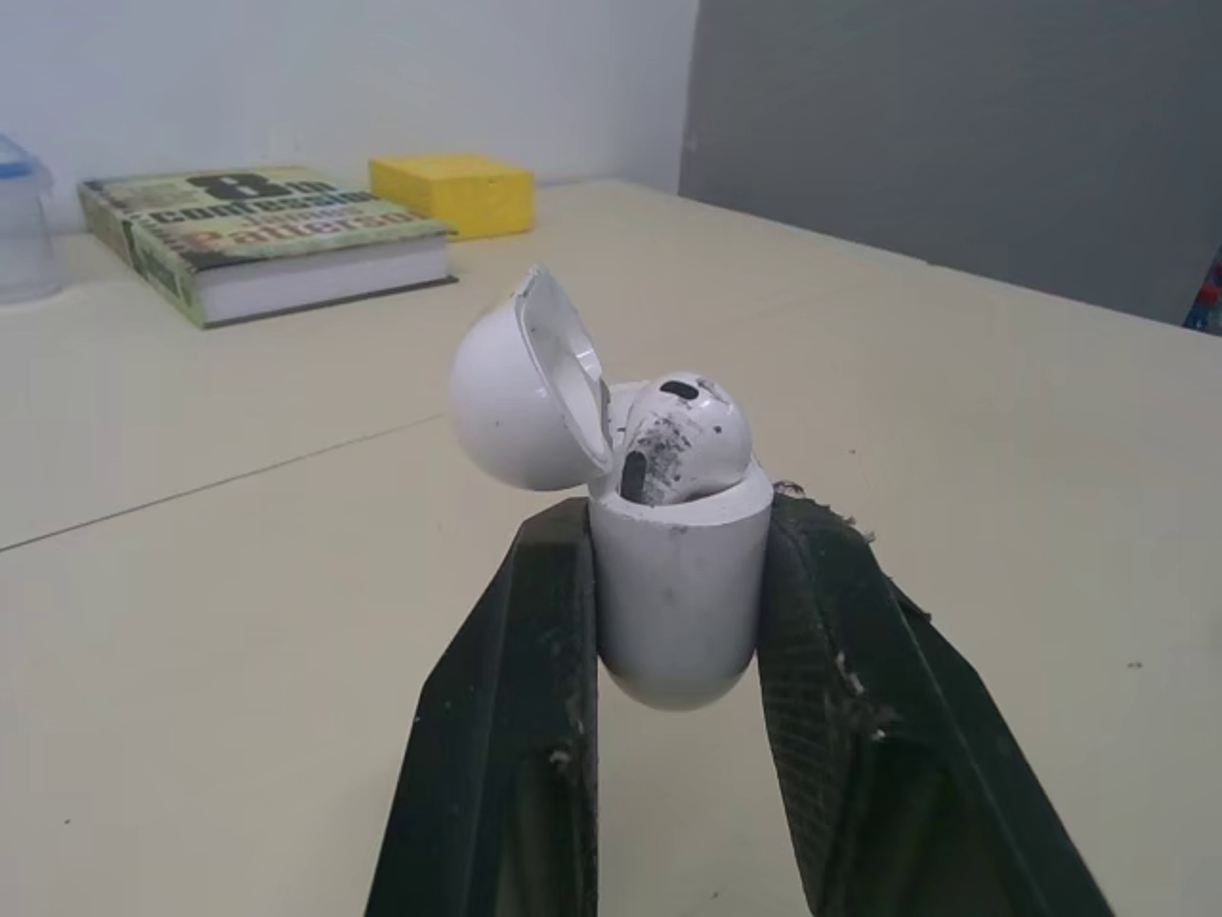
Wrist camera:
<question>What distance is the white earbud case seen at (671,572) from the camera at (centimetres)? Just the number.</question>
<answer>7.5</answer>
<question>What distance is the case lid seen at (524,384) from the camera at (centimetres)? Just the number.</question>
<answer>7.1</answer>
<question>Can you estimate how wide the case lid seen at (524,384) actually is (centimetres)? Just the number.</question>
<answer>1.6</answer>
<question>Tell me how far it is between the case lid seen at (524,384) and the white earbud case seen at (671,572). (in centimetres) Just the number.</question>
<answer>2.4</answer>
